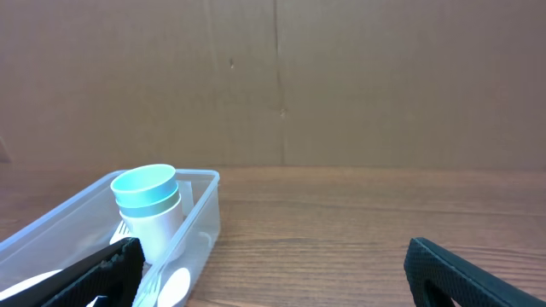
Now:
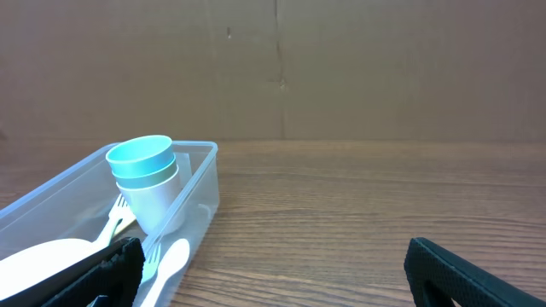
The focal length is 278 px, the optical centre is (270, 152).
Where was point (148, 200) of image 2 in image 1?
[150, 229]
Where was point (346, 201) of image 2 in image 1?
[346, 230]
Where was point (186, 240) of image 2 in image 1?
[186, 270]
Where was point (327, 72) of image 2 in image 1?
[326, 101]
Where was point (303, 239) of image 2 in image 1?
[303, 269]
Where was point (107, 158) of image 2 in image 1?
[112, 187]
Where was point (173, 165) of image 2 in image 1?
[176, 194]
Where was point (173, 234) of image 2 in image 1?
[174, 262]
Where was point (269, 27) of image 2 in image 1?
[270, 59]
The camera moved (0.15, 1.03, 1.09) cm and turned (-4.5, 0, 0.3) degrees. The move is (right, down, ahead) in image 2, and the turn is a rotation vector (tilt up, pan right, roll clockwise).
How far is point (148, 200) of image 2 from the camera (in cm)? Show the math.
In image 1: (150, 229)
Lens distortion: small
Corrected for the turn = (150, 229) rotated by (4.5, 0, -0.3) degrees = (153, 207)
Shift in y = 207 - 200 = 7 px, too small to triangulate
Depth by eye ≈ 33.7 cm
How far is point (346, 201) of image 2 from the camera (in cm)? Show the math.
In image 1: (346, 230)
Lens distortion: small
Corrected for the turn = (346, 230) rotated by (4.5, 0, -0.3) degrees = (345, 207)
Shift in y = 207 - 201 = 6 px, too small to triangulate
Depth by eye ≈ 41.9 cm
